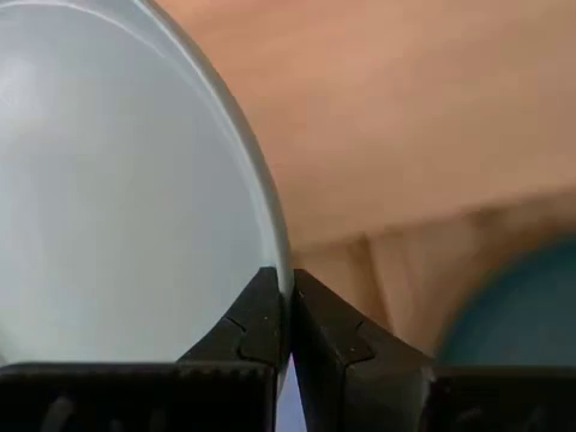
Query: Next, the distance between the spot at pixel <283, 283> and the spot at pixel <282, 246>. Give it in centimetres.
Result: 1 cm
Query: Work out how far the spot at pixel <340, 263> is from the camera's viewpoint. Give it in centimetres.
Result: 24 cm
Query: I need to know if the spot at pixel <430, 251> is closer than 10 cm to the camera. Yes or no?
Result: no
